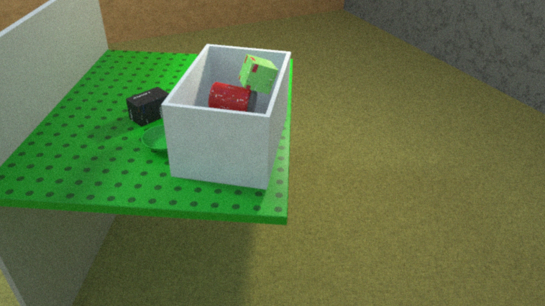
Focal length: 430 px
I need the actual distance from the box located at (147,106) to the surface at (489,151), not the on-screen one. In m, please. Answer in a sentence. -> They're about 2.06 m apart.
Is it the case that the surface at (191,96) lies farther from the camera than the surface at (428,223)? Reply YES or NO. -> NO
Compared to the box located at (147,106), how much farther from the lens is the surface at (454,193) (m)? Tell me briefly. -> 0.91 m.
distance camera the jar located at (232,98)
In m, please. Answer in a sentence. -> The camera is 1.14 m from the jar located at (232,98).
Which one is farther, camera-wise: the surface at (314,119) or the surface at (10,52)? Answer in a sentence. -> The farther one is the surface at (314,119).
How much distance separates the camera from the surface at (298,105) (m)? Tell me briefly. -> 2.87 m or so.
